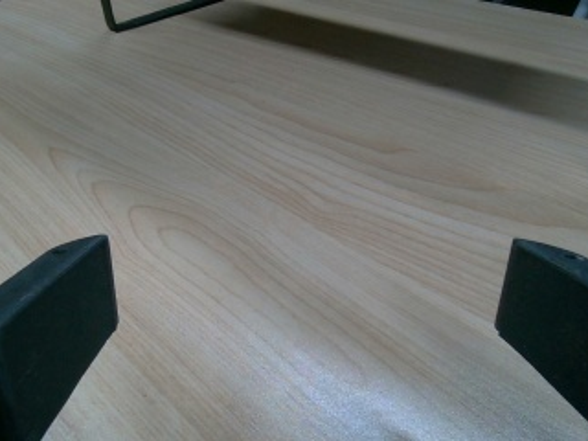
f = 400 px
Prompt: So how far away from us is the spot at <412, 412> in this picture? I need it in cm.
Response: 15.0 centimeters

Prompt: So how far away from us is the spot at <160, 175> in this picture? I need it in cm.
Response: 25.0 centimeters

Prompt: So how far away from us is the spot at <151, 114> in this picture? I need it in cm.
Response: 30.7 centimeters

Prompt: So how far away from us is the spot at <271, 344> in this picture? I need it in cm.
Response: 16.7 centimeters

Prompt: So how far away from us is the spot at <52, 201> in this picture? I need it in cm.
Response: 22.6 centimeters

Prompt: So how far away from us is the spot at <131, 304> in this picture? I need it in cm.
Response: 17.8 centimeters

